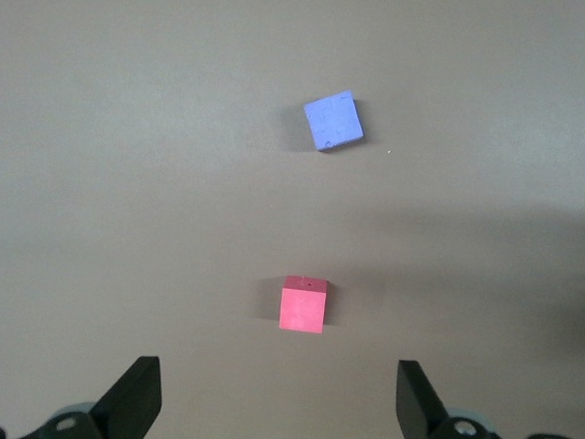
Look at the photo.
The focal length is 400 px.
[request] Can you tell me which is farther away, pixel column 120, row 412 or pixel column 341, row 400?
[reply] Pixel column 341, row 400.
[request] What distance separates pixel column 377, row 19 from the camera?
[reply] 53.9 cm.
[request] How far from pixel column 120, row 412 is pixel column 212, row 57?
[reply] 52.9 cm.
